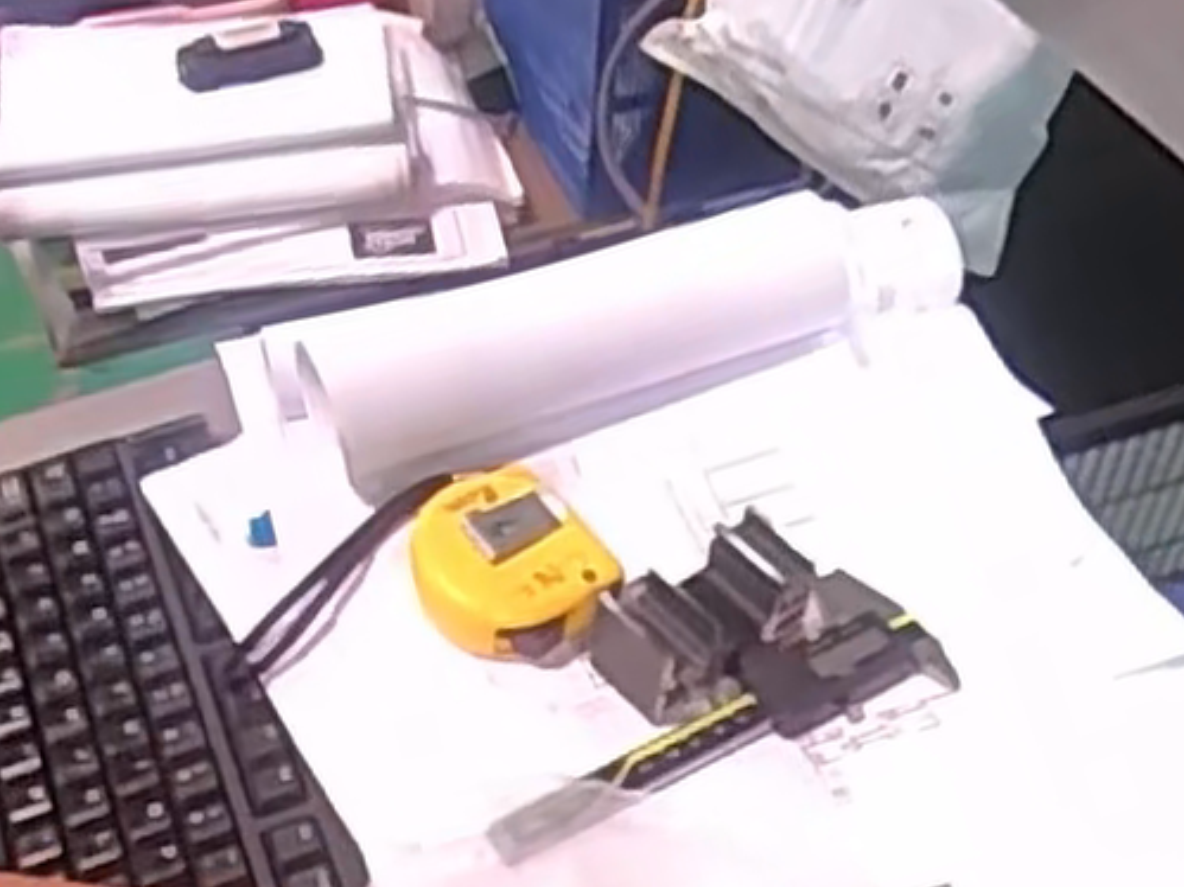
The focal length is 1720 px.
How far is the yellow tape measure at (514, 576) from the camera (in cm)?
63.0
